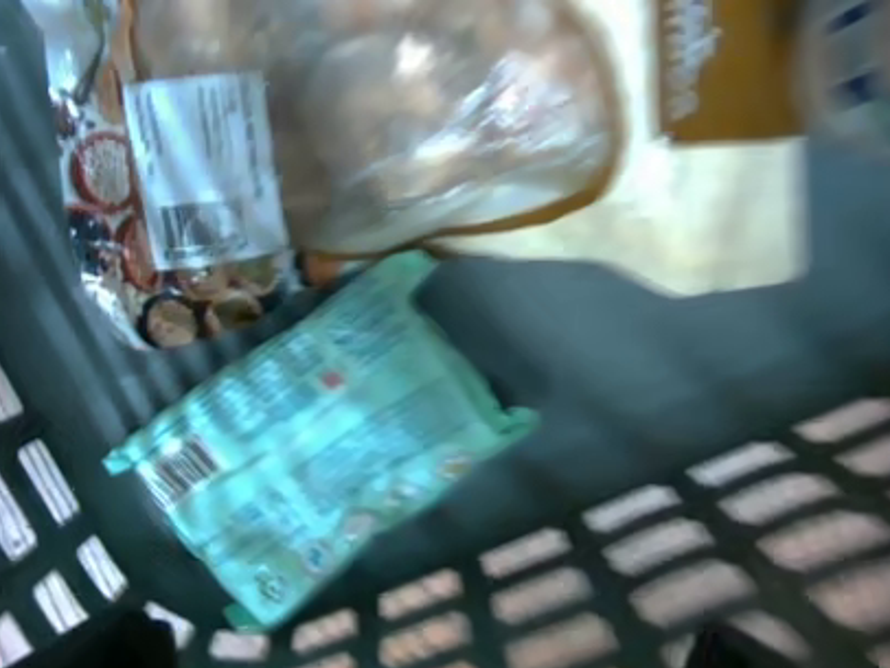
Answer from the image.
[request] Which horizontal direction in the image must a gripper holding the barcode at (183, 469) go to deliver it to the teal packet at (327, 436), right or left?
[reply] Right.
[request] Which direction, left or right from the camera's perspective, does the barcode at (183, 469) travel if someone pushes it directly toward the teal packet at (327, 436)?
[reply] Right.
